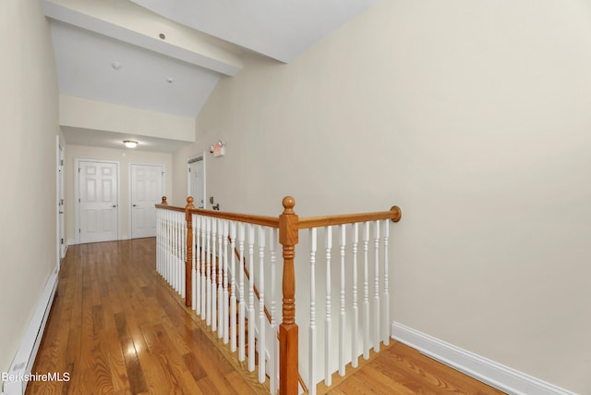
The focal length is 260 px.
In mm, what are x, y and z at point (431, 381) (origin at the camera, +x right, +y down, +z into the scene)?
(807, 1088, 1529)

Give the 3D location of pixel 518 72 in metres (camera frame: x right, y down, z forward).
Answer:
(1.22, -0.68, 1.41)

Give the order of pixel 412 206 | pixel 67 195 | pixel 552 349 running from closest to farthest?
pixel 552 349, pixel 412 206, pixel 67 195

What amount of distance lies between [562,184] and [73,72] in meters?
5.53

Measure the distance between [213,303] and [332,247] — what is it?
1.13m

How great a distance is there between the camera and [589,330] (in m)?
1.23

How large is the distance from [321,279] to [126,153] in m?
5.88

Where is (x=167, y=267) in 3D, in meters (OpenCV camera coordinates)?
(-1.57, 0.86, 3.17)

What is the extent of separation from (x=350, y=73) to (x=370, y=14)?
461 millimetres

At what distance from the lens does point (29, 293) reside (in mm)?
1885

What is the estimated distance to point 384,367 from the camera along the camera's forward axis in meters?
1.66

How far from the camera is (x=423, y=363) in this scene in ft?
5.56

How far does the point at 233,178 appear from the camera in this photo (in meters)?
4.19

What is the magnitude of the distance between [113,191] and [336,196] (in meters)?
5.87

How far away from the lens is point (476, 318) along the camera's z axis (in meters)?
1.58

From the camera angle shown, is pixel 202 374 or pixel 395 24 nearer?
pixel 202 374

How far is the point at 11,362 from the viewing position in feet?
4.62

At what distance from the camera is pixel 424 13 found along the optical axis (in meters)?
1.80

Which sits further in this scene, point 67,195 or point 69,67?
point 67,195

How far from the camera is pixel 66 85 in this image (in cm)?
399

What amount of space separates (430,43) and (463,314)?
70.7 inches

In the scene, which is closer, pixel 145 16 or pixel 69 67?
pixel 145 16

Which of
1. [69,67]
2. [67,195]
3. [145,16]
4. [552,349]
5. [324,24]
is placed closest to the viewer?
[552,349]
